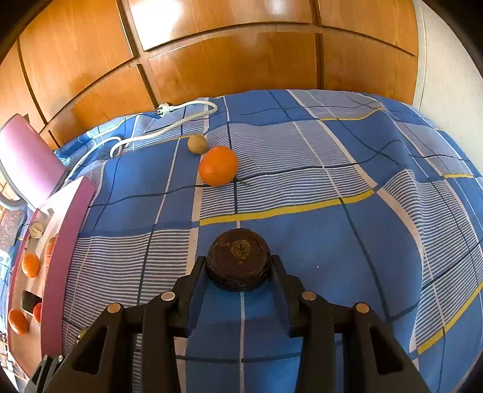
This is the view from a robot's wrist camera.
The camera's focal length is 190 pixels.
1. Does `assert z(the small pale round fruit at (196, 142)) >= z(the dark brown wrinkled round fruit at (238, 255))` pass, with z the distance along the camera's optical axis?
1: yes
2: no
1
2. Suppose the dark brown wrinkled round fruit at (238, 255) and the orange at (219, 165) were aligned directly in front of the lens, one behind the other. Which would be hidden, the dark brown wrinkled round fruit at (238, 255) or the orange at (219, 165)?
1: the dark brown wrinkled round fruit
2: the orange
2
